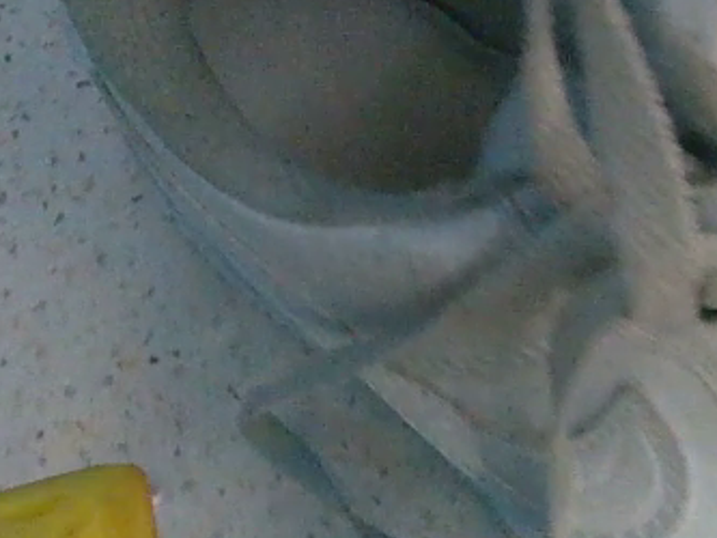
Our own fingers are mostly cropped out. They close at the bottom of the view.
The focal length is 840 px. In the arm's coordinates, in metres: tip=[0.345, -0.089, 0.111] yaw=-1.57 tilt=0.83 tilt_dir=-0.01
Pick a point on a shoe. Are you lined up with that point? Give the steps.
Shoe: pixel (595, 272)
Spot straight below the gripper: (433, 525)
Offset right in the picture ~ 0.019 m
Offset up in the picture ~ 0.029 m
Picture right, in the arm's axes = (cos(yaw), sin(yaw)) = (cos(-1.57), sin(-1.57)) = (0.001, -1.000)
Picture up, in the arm's axes = (-sin(yaw), cos(yaw)) = (1.000, 0.001)
Move = offset right * picture right + offset up * picture up = 0.019 * (0.001, -1.000) + 0.029 * (1.000, 0.001) = (0.029, -0.019) m
Target = tip + move = (0.345, -0.089) + (0.029, -0.019) = (0.374, -0.108) m
Length of the move = sqrt(0.029**2 + (-0.019)**2) = 0.035 m
Lined up (within 0.02 m)? 0.035 >= 0.02, so no
